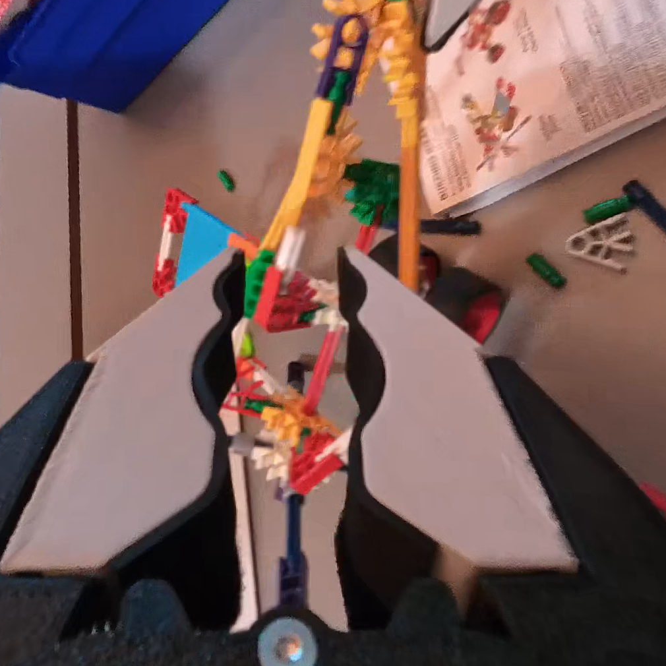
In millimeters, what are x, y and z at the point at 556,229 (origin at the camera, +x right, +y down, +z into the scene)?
(96, -46, 236)

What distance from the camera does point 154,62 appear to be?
39.5cm

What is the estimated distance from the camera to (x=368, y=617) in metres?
0.279

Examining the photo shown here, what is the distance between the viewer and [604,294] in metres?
0.225

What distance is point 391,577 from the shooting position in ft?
0.250

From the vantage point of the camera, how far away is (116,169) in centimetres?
43.9

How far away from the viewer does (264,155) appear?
0.339 metres

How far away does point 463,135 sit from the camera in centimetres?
24.9

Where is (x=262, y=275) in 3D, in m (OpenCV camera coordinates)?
(-0.025, -0.020, 0.178)

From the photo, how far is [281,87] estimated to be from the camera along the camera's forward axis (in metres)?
0.333

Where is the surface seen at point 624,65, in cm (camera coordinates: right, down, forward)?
(11.3, -10.5, 21.0)

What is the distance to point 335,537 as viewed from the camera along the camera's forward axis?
0.297 m
